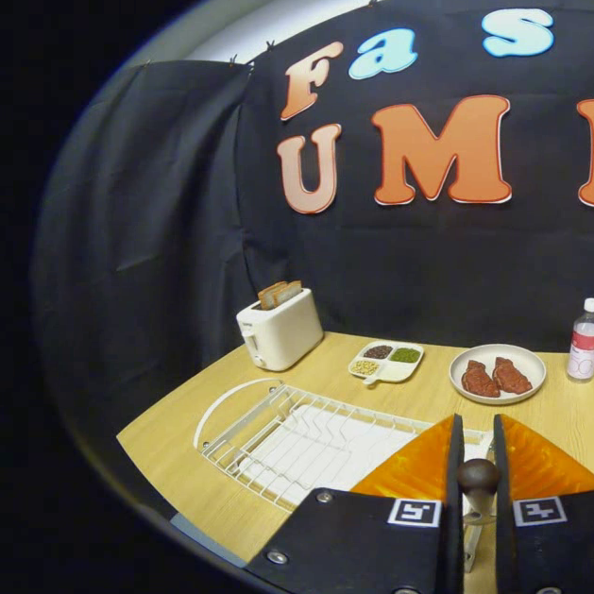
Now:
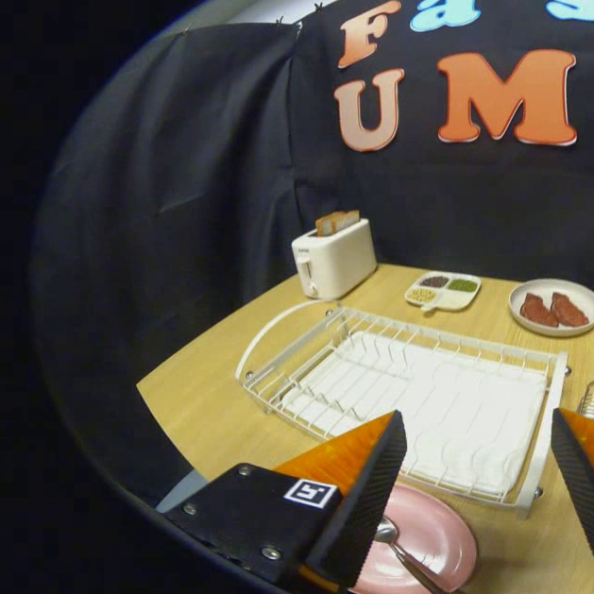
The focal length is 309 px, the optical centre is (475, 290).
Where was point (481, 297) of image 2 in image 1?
[423, 366]
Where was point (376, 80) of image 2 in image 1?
[315, 136]
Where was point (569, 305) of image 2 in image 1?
[512, 370]
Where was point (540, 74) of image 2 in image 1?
[473, 125]
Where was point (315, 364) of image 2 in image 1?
[263, 438]
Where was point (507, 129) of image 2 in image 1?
[442, 189]
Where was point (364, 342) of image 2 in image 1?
[306, 419]
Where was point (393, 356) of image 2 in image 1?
[334, 432]
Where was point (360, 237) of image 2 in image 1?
[302, 308]
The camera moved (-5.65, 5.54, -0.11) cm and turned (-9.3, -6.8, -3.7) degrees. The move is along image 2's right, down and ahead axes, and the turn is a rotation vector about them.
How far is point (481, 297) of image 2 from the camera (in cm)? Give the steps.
Match in image 1: (423, 366)
Lens distortion: too large to triangulate
Depth by eye ≈ 69.9 cm
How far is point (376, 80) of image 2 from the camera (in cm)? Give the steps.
Match in image 1: (315, 136)
Lens distortion: too large to triangulate
Depth by eye ≈ 66.2 cm
